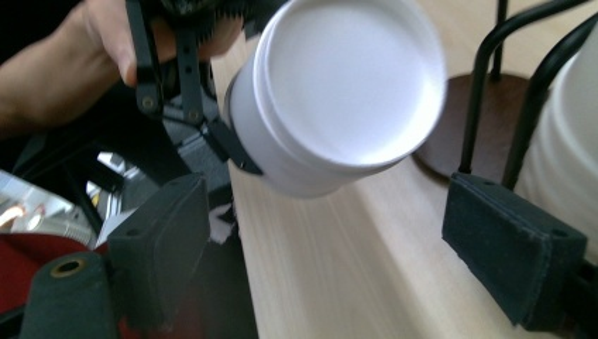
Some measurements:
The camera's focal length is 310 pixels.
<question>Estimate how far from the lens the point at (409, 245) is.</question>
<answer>It's about 21.3 centimetres away.</answer>
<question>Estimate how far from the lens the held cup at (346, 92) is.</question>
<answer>It's about 10.0 centimetres away.</answer>
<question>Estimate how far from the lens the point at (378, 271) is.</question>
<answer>It's about 21.1 centimetres away.</answer>
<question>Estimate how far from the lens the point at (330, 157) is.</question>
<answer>It's about 9.5 centimetres away.</answer>
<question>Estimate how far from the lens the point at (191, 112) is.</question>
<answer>It's about 15.8 centimetres away.</answer>
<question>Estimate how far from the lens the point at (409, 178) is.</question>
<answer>It's about 23.9 centimetres away.</answer>
